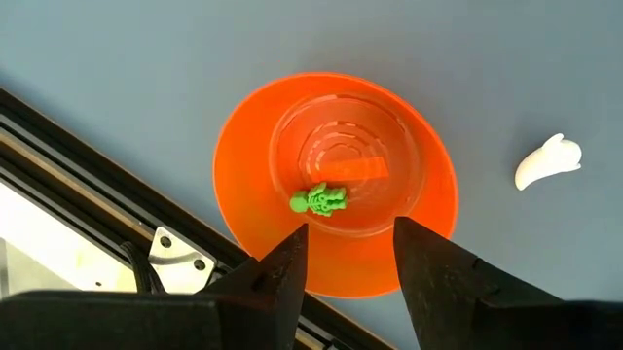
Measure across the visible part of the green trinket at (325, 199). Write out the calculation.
Real size ~ 3.3 cm
Edges: (293, 195), (346, 202)
Size in the image = sqrt((346 - 293)**2 + (202 - 195)**2) = 53 px
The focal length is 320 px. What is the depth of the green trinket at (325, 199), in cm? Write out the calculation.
Depth = focal length * real size / size in the image = 320 * 3.3 / 53 = 19.9 cm
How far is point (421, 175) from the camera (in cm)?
17.3
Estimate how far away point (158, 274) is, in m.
0.24
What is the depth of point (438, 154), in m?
0.13
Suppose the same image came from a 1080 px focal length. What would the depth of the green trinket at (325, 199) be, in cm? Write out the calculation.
Depth = focal length * real size / size in the image = 1080 * 3.3 / 53 = 67.2 cm
